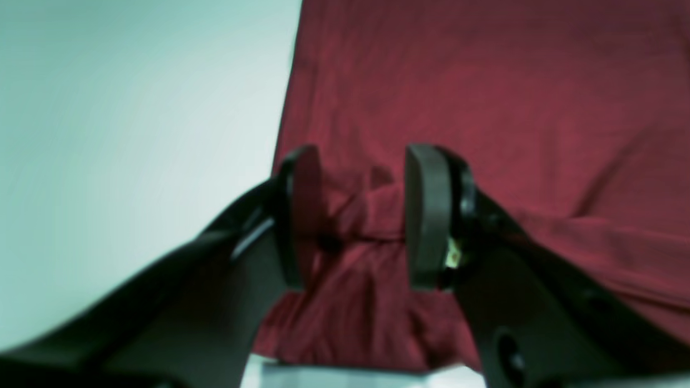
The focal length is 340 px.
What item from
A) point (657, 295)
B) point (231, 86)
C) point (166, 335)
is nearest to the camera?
point (166, 335)

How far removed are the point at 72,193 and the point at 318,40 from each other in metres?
0.199

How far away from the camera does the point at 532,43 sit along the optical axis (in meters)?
0.226

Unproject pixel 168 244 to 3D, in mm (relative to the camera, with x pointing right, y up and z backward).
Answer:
(-109, -31, -220)

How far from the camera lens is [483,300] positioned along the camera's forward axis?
0.268 ft

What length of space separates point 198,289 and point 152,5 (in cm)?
30.3

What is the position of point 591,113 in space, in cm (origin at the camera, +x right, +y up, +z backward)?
(15.9, 5.2, -20.6)

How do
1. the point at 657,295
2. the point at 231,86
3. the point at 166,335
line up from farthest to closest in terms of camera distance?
1. the point at 231,86
2. the point at 657,295
3. the point at 166,335

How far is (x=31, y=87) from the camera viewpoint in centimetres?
27.6

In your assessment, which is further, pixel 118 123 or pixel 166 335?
pixel 118 123

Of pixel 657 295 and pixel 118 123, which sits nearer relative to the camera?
pixel 657 295

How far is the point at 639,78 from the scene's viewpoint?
8.20 inches

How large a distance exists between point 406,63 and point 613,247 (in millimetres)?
172

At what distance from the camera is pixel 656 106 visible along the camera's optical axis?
0.659 ft

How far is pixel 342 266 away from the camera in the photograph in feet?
0.650

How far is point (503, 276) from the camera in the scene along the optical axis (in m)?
0.072

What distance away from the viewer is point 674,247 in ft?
0.572

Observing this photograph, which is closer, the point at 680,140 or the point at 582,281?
the point at 582,281

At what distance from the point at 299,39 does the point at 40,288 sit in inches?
9.27

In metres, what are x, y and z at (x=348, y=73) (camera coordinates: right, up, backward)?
(0.003, 0.085, -0.238)

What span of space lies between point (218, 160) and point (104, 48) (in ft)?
0.471

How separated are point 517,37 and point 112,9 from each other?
1.041 feet

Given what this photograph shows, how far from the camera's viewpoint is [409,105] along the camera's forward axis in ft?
0.737
